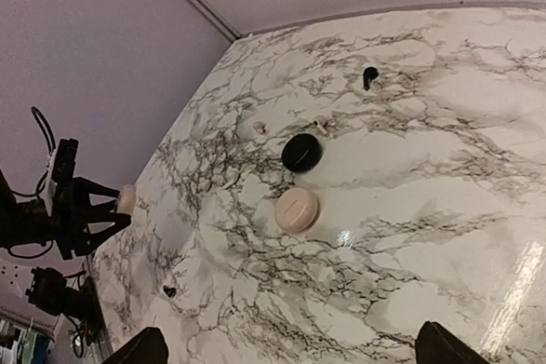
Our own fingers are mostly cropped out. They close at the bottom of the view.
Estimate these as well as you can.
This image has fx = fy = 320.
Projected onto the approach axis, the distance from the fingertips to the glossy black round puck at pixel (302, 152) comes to 279 millimeters.
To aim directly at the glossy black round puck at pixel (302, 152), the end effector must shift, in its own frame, down.
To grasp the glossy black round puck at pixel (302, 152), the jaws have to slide right.
